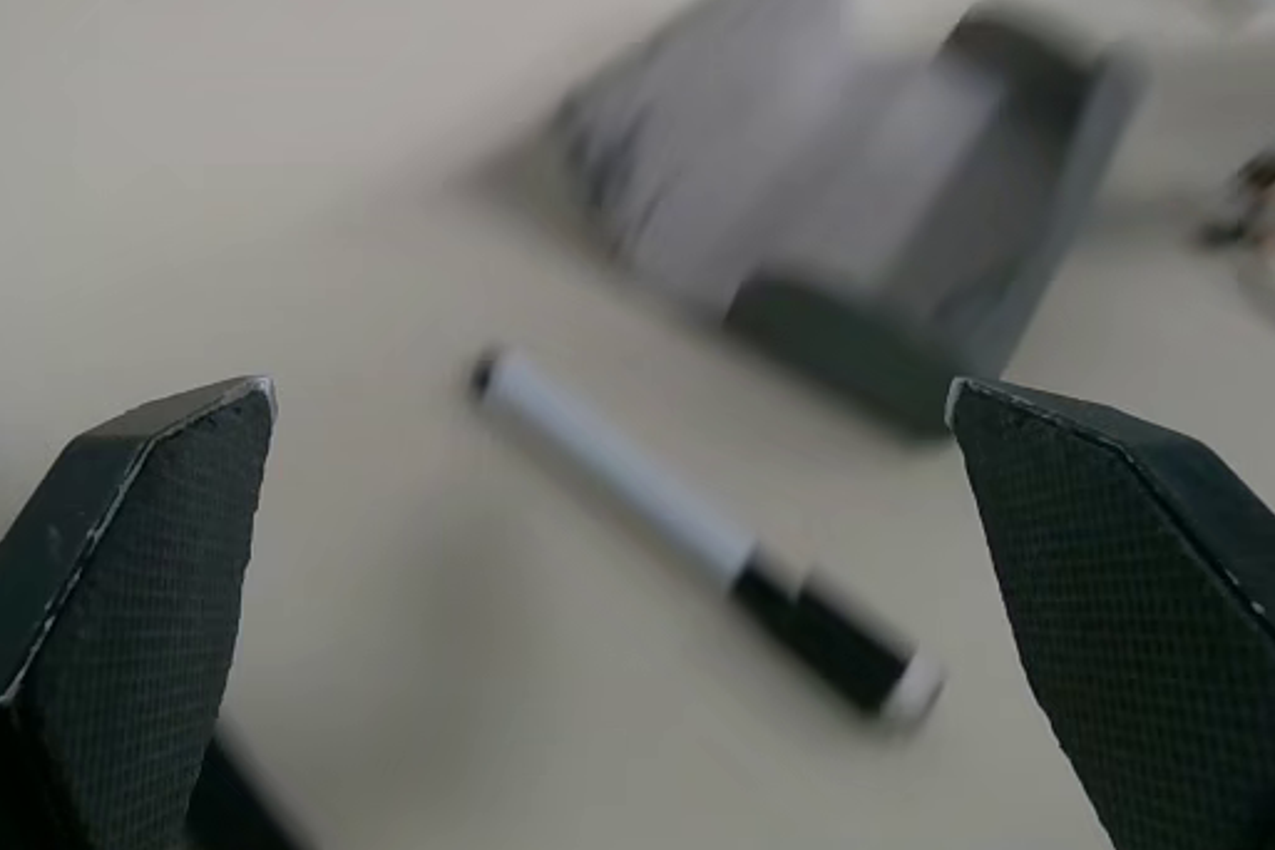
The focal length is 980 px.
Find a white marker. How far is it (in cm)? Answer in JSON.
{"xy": [873, 667], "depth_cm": 17.3}
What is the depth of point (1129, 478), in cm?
7.2
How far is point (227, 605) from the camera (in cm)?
8.7
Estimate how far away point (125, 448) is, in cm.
7.4
